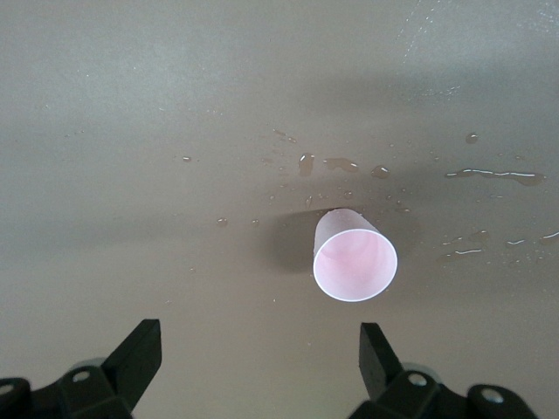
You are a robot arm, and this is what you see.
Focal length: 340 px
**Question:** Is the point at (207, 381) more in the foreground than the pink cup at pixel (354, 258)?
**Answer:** nope

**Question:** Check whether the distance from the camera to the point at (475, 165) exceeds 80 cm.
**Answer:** nope

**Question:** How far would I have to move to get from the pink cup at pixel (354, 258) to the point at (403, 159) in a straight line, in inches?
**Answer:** 4.8 in

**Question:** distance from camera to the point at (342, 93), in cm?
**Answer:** 33.6 cm

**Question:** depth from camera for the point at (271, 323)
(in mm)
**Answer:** 439 mm

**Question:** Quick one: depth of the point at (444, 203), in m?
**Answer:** 0.380 m

